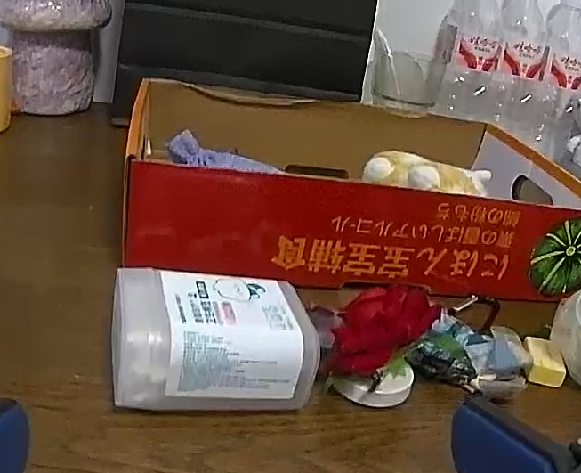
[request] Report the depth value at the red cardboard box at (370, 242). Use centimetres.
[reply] From the viewpoint of this photo, the red cardboard box at (370, 242) is 39.6 centimetres away.
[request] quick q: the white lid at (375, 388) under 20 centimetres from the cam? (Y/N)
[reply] N.
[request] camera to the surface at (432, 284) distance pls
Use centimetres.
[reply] The estimated depth of the surface at (432, 284) from the camera is 41.8 centimetres.
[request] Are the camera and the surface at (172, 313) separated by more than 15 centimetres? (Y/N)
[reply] Y.
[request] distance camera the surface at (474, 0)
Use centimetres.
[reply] The depth of the surface at (474, 0) is 74.1 centimetres.
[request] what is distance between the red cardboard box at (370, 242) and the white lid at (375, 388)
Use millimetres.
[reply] Going straight from the red cardboard box at (370, 242) to the white lid at (375, 388) covers 115 millimetres.
